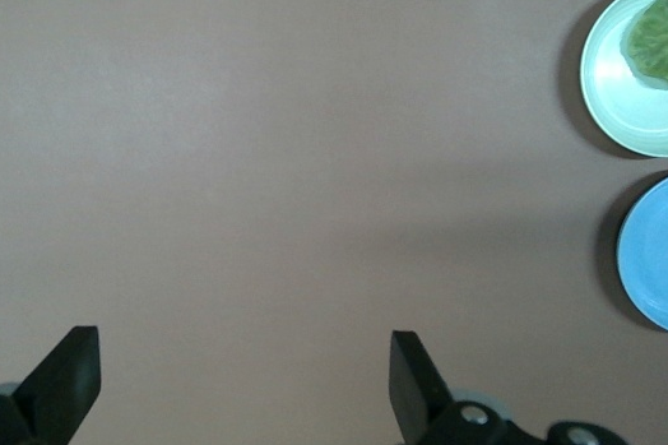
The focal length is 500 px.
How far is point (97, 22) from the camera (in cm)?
59.6
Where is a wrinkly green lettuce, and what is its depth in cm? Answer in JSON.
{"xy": [653, 43], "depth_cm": 56.1}
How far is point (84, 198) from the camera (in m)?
0.610
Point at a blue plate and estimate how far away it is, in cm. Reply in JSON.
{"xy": [650, 231], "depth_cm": 56.6}
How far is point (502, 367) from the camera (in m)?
0.596
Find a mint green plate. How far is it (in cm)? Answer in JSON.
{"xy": [636, 107], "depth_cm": 56.8}
